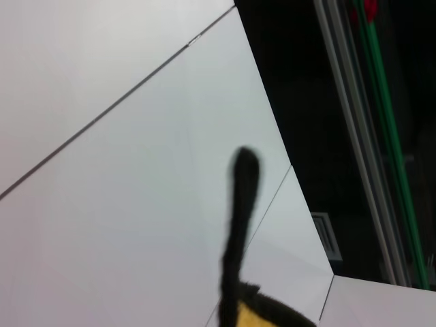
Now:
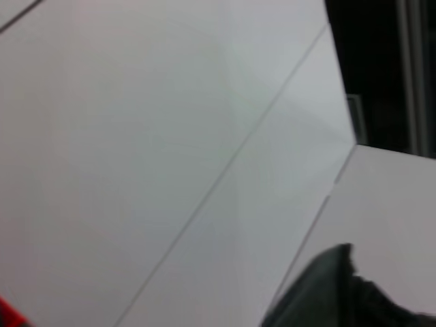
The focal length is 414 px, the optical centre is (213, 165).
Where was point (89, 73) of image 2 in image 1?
[64, 250]
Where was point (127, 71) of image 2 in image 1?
[103, 240]
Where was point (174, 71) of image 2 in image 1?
[151, 232]
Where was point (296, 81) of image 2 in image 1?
[270, 222]
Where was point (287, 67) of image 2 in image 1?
[260, 210]
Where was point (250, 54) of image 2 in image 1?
[224, 204]
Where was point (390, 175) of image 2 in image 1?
[374, 308]
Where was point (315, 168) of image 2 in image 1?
[299, 307]
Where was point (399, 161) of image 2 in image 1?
[380, 291]
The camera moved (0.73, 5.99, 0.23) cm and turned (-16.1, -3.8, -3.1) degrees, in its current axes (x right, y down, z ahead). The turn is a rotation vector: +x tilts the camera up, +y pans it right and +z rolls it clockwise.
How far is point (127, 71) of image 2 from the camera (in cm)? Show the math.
Same point in image 1: (103, 240)
Lens distortion: small
Without the rotation = (103, 240) rotated by (16.1, 3.8, 3.1) degrees = (132, 117)
Parallax in y = 117 − 71 = 46 px
Pixels from centre = 117 − 165 = -48 px
Depth = (focal length × move down − pixels from centre × move ahead) ÷ parallax = (414 × 5.99 − (-48) × 0.23) ÷ 46 = (2479.86 − (-11.04)) ÷ 46 = 2490.9 ÷ 46 = 54.1 cm
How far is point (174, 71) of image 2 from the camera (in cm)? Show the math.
Same point in image 1: (151, 232)
Lens distortion: small
Without the rotation = (151, 232) rotated by (16.1, 3.8, 3.1) degrees = (179, 112)
Parallax in y = 112 − 71 = 41 px
Pixels from centre = 112 − 165 = -53 px
Depth = (focal length × move down − pixels from centre × move ahead) ÷ parallax = (414 × 5.99 − (-53) × 0.23) ÷ 41 = (2479.86 − (-12.19)) ÷ 41 = 2492.05 ÷ 41 = 60.8 cm
